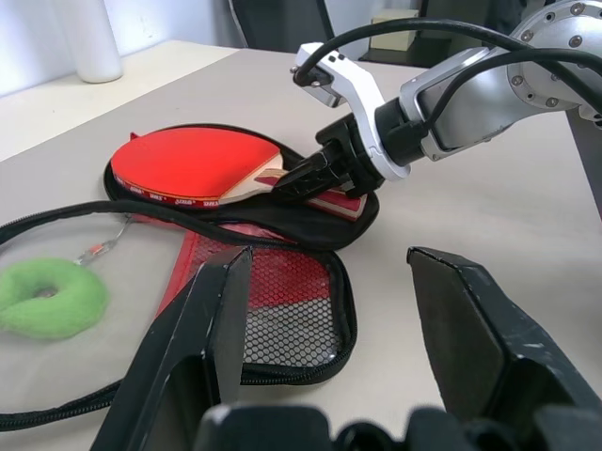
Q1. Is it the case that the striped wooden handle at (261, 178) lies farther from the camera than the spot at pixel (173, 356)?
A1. Yes.

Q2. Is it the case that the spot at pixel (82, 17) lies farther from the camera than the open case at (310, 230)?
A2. Yes.

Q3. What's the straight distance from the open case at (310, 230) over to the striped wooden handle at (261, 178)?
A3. 7.9 cm.

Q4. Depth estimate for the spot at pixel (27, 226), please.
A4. 29.2 cm.

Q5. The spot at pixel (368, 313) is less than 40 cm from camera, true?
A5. Yes.

